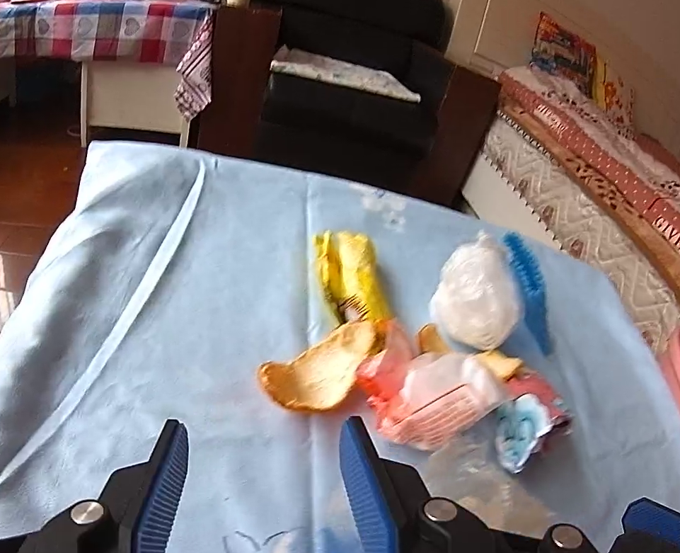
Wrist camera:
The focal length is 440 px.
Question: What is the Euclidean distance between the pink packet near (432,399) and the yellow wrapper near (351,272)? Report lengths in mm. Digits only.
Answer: 104

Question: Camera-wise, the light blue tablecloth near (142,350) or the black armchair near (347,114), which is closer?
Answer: light blue tablecloth

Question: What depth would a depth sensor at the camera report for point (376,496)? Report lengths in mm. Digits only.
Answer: 84

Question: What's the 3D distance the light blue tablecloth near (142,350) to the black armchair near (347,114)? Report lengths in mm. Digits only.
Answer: 1213

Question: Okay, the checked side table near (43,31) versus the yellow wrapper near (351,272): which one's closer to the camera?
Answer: yellow wrapper

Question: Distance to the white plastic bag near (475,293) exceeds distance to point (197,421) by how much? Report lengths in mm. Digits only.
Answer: 66

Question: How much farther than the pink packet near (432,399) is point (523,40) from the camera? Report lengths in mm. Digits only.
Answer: 1514

